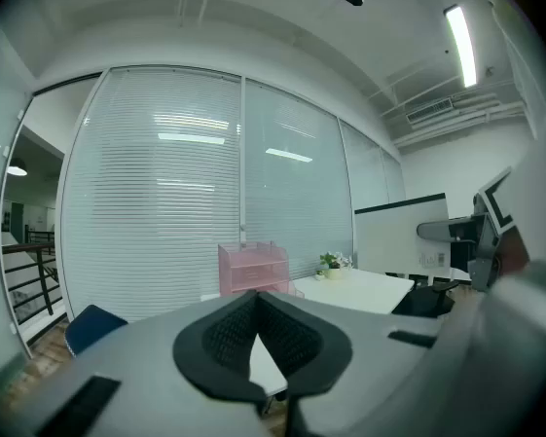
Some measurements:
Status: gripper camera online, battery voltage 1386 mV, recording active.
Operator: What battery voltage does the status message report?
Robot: The reported battery voltage is 1386 mV.
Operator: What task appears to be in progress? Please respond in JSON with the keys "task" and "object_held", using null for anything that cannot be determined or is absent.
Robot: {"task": null, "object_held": null}
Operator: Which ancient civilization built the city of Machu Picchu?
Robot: The Inca civilization
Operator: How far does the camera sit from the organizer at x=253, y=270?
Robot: 54.4 centimeters.
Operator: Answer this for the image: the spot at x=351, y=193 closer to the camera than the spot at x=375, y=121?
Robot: yes
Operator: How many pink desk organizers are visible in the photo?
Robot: There is one pink desk organizer visible.
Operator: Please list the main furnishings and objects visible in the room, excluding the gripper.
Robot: Desk organizer, potted plant, white desk, chairs, glass partition, blinds, ceiling light, railing
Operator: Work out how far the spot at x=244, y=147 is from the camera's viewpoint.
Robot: 93.0 centimeters or so.
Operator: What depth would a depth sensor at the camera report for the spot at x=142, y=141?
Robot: That's 61.7 centimeters.
